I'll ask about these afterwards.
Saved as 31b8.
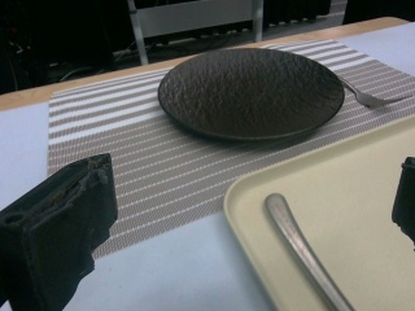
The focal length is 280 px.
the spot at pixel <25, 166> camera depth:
27.7 cm
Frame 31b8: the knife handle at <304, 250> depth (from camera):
18.1 cm
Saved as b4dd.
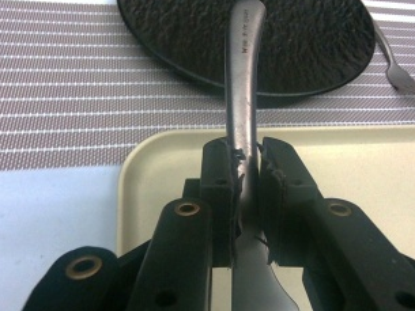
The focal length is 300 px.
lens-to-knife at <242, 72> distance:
11.3 cm
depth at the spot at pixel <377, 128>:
19.2 cm
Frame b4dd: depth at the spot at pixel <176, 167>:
17.2 cm
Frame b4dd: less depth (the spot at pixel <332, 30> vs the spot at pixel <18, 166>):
The spot at pixel <18, 166>
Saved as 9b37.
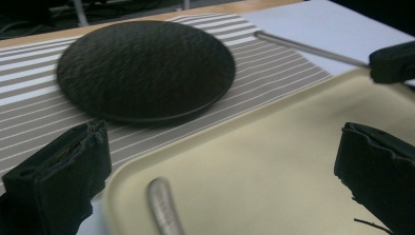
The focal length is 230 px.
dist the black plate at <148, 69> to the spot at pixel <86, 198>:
23.6 cm
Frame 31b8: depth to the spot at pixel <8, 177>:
26.7 cm
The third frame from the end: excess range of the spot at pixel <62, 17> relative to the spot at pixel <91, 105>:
106.9 cm
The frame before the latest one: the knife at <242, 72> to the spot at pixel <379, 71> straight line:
19.3 cm
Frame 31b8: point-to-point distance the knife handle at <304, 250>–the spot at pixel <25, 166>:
25.9 cm
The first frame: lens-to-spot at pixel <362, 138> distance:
25.3 cm
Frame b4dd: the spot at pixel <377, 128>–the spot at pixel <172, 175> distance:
13.9 cm
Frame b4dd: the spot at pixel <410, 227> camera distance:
17.2 cm
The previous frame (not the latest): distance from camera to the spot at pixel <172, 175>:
16.9 cm
